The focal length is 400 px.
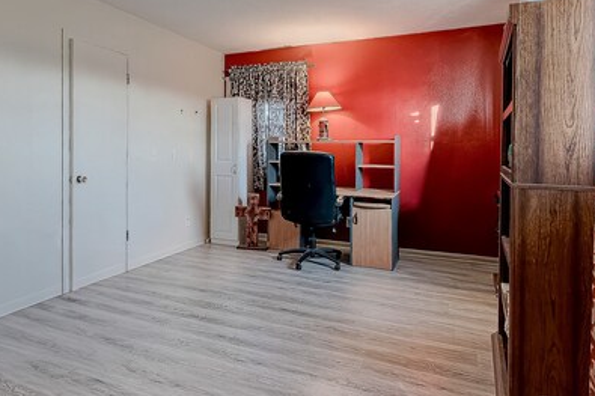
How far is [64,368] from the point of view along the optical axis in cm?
210

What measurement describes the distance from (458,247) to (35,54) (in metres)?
4.33

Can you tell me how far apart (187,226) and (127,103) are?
1661 millimetres

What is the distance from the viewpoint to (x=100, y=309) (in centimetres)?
286

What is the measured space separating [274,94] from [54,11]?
2.65m

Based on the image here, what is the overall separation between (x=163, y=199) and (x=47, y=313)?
171 centimetres

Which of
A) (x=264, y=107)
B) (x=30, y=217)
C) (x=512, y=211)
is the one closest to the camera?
(x=512, y=211)

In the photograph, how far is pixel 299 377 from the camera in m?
2.15

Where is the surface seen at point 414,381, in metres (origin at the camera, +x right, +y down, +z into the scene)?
(0.56, 0.90, 2.17)

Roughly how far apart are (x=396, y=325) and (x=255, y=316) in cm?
94

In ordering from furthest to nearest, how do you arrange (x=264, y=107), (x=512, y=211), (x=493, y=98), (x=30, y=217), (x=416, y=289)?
(x=264, y=107) → (x=493, y=98) → (x=416, y=289) → (x=30, y=217) → (x=512, y=211)

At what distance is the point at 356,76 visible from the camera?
15.3ft

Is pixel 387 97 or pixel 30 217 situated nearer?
pixel 30 217

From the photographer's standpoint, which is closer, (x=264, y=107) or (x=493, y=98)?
(x=493, y=98)

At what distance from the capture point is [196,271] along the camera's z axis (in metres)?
3.83

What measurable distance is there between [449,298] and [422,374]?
1227 mm

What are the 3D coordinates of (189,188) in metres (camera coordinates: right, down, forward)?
(-1.30, -0.12, 4.67)

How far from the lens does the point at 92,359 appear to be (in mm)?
2204

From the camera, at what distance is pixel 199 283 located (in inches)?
137

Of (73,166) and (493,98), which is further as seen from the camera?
(493,98)

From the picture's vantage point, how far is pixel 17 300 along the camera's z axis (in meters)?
2.77

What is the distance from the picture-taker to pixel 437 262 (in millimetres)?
4382

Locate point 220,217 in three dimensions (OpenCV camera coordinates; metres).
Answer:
(-0.98, 0.22, 4.99)
